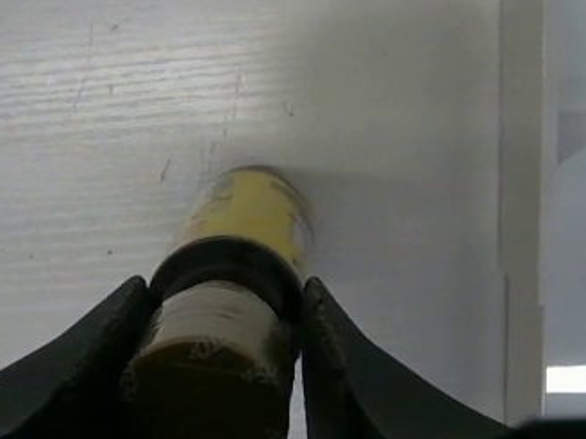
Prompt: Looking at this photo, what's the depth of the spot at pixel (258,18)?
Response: 0.240m

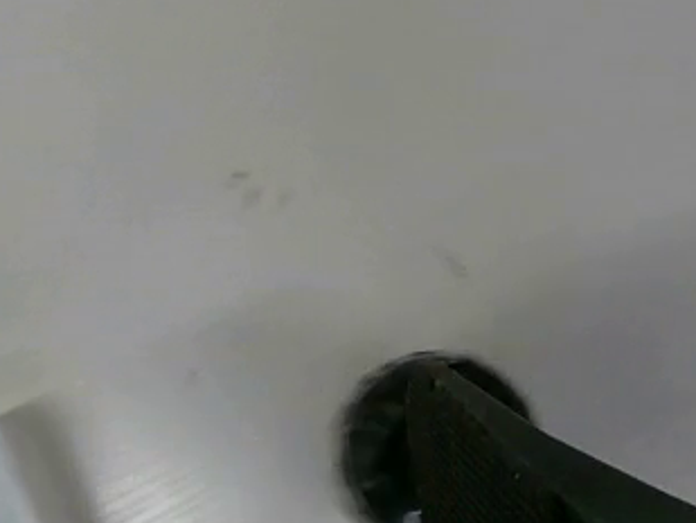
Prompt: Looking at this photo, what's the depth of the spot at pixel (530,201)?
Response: 0.385m

